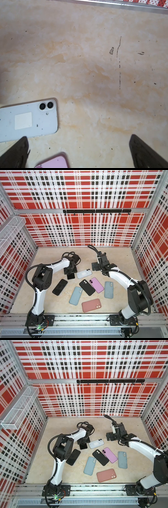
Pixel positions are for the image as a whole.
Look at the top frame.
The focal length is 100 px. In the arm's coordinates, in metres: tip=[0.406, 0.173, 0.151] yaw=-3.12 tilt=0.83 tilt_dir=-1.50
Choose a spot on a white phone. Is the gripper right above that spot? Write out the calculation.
White phone: at (25, 120)
Going straight down, the gripper lands at: (80, 132)
Offset right in the picture ≈ -0.121 m
Offset up in the picture ≈ 0.026 m
Picture right, in the arm's axes = (cos(yaw), sin(yaw)) = (cos(-3.12), sin(-3.12)) = (-1.000, -0.022)
Picture up, in the arm's axes = (-sin(yaw), cos(yaw)) = (0.022, -1.000)
Move = offset right × picture right + offset up × picture up = -0.121 × (-1.000, -0.022) + 0.026 × (0.022, -1.000) = (0.122, -0.023) m
Target = tip + move = (0.406, 0.173) + (0.122, -0.023) = (0.528, 0.150) m
Distance to move = √(0.122² + (-0.023)²) = 0.124 m
Lined up (within 0.02 m)? 0.124 ≥ 0.02, so no
